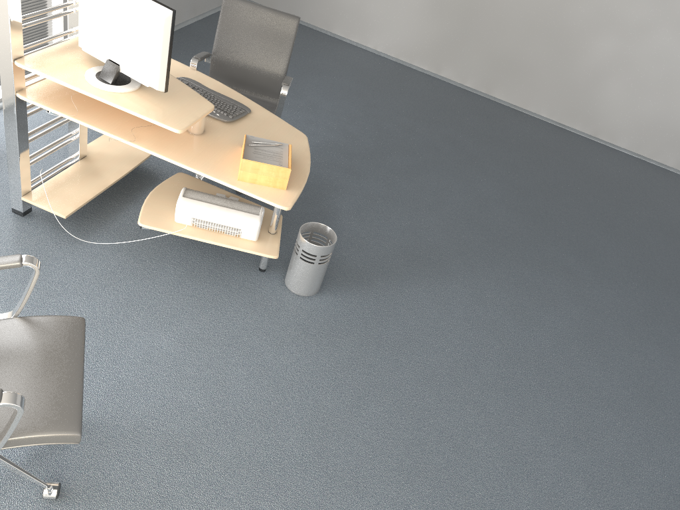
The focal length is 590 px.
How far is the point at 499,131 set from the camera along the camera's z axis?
5.96 meters

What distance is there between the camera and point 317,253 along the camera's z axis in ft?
10.2

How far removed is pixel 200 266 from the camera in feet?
10.7

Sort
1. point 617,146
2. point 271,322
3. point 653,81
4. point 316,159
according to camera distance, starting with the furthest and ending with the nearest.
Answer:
1. point 617,146
2. point 653,81
3. point 316,159
4. point 271,322

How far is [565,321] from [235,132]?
93.9 inches

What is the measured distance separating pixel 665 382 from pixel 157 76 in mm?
3361

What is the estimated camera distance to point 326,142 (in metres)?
4.76

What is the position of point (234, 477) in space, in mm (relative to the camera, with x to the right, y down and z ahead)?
(-425, 896, 2375)

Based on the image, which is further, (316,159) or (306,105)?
(306,105)

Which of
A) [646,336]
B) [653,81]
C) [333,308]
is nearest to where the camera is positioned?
[333,308]

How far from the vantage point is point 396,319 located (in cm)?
336

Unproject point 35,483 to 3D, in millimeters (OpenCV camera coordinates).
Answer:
(-1077, 807, 2083)

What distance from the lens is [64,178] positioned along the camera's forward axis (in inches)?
129

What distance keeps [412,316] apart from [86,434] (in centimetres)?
183

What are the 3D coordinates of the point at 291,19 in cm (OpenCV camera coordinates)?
(-30, -146, 366)

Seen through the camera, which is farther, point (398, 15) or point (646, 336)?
point (398, 15)

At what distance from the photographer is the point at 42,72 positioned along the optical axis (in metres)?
2.62

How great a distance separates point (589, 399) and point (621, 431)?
227mm

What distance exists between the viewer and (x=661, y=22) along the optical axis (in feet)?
18.9

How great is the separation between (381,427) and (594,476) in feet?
3.59

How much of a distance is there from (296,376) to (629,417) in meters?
1.90

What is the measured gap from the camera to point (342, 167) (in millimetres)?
4521
